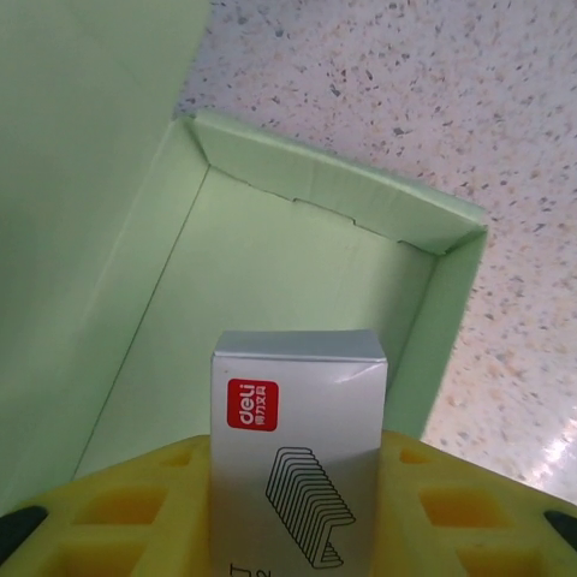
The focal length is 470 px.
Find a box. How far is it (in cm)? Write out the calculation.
Location: (298, 397)
Edge pixels: (210, 453), (378, 453)
Apparent size = 378 - 210 = 168 px
Real size ≈ 2.8 cm
Depth = focal length × real size / apparent size = 470 × 2.8 / 168 = 7.8 cm
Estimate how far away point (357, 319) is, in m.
0.182
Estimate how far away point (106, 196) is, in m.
0.137
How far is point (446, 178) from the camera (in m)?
0.190
